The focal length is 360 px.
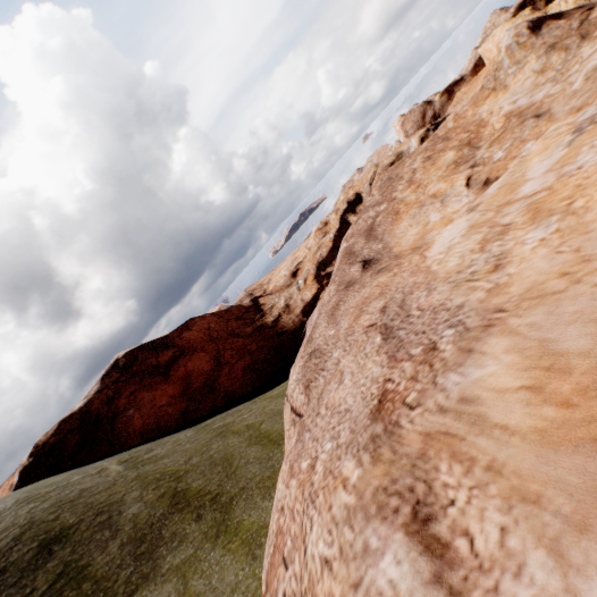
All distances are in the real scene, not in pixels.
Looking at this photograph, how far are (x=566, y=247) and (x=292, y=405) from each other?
8.55 meters

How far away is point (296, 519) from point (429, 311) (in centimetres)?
553

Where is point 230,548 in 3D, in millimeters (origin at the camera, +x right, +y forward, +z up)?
(-1672, 8608, -6205)

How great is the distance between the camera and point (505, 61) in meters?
23.8

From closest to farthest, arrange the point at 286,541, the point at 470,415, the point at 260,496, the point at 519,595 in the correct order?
the point at 519,595 < the point at 470,415 < the point at 286,541 < the point at 260,496

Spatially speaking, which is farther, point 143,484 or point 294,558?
point 143,484

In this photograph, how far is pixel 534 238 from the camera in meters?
8.04

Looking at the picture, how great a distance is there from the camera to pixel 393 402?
6735 mm

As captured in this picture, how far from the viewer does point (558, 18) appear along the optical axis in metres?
22.5

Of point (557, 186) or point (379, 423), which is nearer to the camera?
point (379, 423)

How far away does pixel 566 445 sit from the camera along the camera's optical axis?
13.3 ft

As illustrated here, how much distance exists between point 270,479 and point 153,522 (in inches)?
151

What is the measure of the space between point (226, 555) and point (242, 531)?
2.15 feet

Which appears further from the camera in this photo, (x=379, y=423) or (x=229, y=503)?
(x=229, y=503)

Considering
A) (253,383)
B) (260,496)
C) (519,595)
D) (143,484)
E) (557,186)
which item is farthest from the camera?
(253,383)

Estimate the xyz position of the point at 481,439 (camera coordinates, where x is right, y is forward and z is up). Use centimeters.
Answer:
(249, 480, -194)

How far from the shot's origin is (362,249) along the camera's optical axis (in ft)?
66.4

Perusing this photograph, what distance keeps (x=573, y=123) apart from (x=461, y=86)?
184ft

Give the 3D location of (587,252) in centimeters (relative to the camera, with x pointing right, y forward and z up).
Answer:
(519, 654, 80)

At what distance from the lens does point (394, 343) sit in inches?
350

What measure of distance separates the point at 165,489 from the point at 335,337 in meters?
7.94

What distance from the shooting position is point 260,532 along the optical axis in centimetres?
863

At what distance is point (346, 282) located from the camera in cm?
1844
